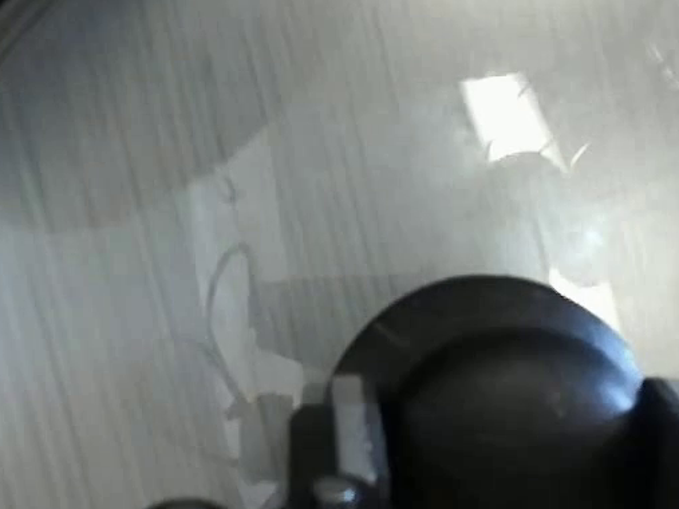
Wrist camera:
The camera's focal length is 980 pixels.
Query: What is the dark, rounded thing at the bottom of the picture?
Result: It's a smooth, domed black object, though I can't tell exactly what it is.
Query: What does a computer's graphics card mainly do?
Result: It processes and produces the images shown on the screen.
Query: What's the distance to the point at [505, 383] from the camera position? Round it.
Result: 6 in
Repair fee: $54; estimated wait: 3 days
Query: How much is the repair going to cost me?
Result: The repair fee is $54.
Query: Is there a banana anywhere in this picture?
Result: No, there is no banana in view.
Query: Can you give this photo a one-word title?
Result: Reflections
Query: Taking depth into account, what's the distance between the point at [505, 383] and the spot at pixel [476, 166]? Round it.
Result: 3 in
